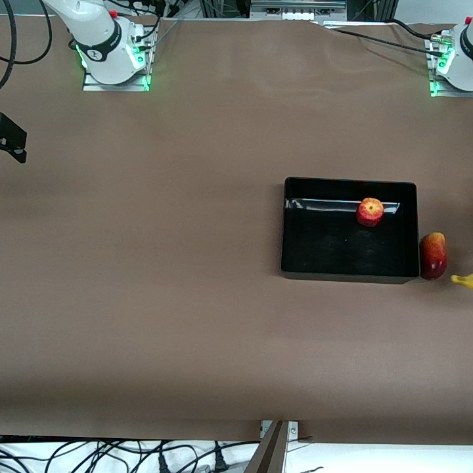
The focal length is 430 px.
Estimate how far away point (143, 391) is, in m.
0.990
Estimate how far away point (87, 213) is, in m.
1.133
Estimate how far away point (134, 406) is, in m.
0.978
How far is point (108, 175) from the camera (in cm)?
116.7
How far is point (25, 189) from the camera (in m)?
1.154
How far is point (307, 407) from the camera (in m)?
0.971
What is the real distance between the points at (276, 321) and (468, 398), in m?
0.476
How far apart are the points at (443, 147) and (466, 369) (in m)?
0.592
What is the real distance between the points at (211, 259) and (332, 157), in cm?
43.2
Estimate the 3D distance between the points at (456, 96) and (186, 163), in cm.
80.0
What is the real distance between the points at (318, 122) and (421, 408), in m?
0.787
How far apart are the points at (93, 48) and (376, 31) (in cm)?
82.5
